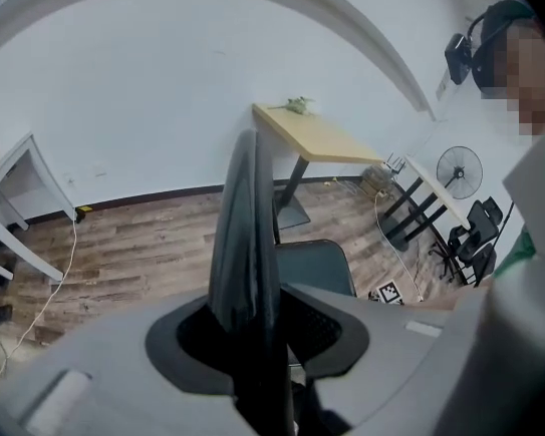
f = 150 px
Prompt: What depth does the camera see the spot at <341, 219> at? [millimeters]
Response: Somewhere near 1511 mm.

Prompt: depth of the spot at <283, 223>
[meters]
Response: 1.222 m.

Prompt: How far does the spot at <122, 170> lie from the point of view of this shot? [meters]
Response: About 0.699 m from the camera.

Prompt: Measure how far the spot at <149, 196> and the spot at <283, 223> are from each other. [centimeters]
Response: I get 109.8 cm.

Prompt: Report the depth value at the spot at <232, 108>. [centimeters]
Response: Around 76.3 cm.

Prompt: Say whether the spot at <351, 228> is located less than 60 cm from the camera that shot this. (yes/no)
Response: no

